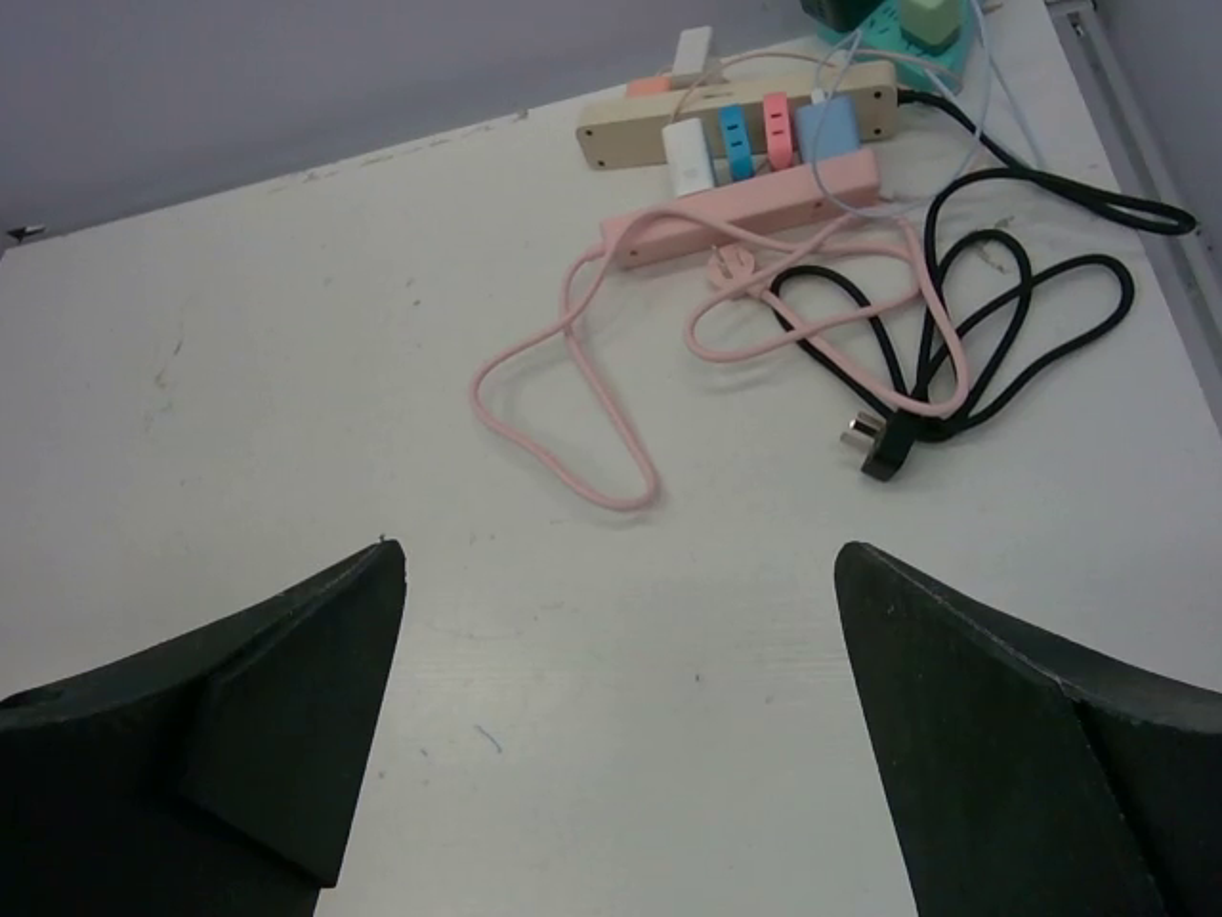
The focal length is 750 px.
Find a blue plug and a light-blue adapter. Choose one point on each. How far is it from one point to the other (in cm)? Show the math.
Blue plug: pixel (736, 140), depth ≈ 53.6 cm
Light-blue adapter: pixel (831, 125), depth ≈ 51.9 cm
Offset in the image plane ≈ 6.4 cm
Depth offset = 53.6 − 51.9 = 1.7 cm
Total distance = √(offset in the image plane² + depth offset²) = √(6.4² + 1.7²) = 6.6 cm
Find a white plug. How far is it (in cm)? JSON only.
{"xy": [686, 155], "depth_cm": 54.3}
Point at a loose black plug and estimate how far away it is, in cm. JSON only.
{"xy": [883, 449], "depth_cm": 43.8}
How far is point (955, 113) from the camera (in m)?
0.545
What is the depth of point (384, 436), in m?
0.587
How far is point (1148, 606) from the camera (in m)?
0.393
